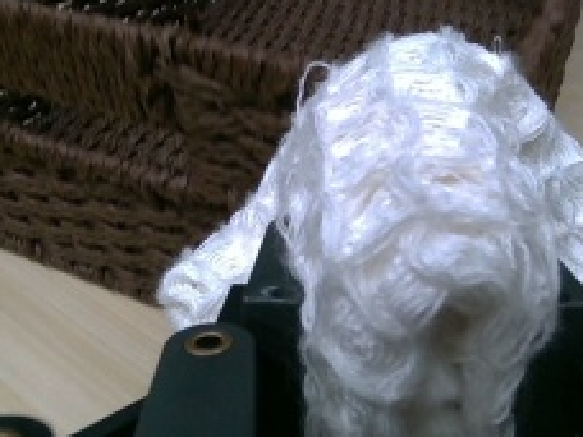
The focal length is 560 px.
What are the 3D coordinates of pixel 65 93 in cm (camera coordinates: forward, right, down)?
(16.6, -6.5, -3.6)

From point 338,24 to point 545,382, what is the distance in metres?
0.362

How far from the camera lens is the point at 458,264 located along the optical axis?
6.4cm

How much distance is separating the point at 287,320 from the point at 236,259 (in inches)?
1.24

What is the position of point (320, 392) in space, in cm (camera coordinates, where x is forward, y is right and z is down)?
(7.4, 0.4, 2.3)

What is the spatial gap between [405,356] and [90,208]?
0.164 m

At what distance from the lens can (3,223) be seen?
0.810ft

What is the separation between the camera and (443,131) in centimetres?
7.6

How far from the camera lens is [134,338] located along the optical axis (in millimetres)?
224

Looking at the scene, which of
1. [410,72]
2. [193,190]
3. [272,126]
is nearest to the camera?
[410,72]

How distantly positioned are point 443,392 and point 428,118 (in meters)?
0.038

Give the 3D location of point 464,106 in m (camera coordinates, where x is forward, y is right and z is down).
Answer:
(0.080, 0.025, -0.017)

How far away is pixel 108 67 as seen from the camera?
0.493ft

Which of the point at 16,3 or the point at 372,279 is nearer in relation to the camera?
the point at 372,279

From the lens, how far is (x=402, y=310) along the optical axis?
0.066 metres

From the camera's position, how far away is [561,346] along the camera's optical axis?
72 mm

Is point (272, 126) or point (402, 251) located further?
point (272, 126)

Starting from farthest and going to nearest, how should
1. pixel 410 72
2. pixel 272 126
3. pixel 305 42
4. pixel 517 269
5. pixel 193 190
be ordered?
pixel 305 42, pixel 193 190, pixel 272 126, pixel 410 72, pixel 517 269

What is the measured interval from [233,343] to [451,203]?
3.2cm

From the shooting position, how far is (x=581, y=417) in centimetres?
7.1

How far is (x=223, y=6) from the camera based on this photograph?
42.0 centimetres

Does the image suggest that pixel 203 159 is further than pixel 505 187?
Yes

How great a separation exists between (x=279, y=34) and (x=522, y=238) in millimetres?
350
